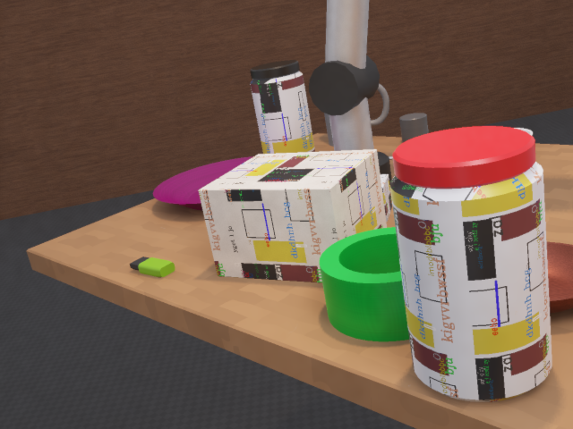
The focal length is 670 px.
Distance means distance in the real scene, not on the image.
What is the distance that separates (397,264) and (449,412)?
176 mm

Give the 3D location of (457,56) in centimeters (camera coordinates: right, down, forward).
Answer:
(111.1, -102.4, 434.3)

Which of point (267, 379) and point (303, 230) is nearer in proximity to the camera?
point (303, 230)

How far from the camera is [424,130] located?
3.252 ft

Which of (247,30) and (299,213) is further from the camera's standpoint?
(247,30)

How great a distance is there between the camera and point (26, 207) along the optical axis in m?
4.32

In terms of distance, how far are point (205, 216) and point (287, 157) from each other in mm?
110

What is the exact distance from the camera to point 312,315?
0.55 meters

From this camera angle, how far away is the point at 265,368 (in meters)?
2.11

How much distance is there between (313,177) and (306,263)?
7.8 centimetres

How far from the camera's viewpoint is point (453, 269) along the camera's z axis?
0.38 meters

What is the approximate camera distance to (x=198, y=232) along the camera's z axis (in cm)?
79.3

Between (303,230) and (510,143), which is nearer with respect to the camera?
(510,143)

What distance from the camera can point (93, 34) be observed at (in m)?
4.04

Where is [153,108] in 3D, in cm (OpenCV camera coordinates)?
(-83.6, -66.7, 421.7)

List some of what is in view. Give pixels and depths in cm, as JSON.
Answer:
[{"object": "jar", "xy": [281, 107], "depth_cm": 95.3}, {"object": "plug", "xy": [153, 266], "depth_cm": 68.3}]

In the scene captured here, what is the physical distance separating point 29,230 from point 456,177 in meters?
3.98

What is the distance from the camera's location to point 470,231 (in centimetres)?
36.6
